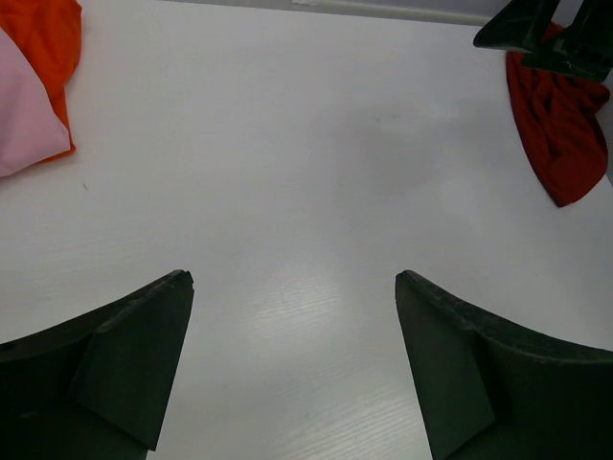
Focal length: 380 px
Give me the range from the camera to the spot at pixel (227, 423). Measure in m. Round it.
Roughly 0.33 meters.

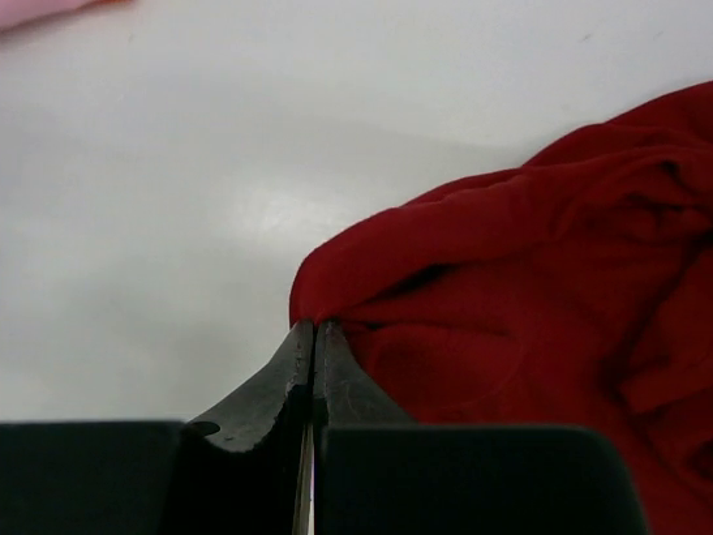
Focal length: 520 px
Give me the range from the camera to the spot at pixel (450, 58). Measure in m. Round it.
Roughly 0.38 meters.

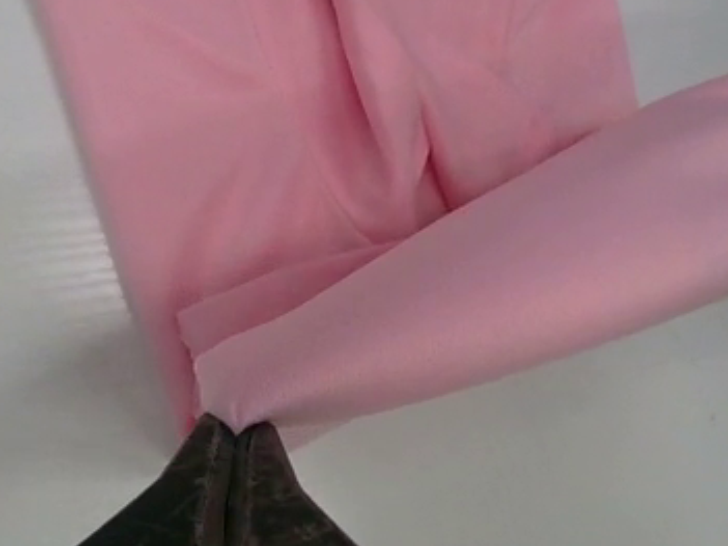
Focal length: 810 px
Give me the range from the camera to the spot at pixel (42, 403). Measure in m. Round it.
Roughly 0.25 meters.

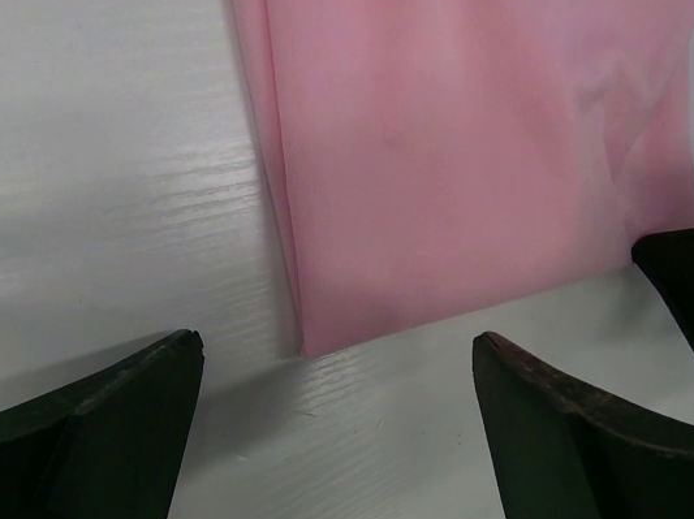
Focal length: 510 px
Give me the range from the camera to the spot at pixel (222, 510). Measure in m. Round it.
Roughly 0.16 meters.

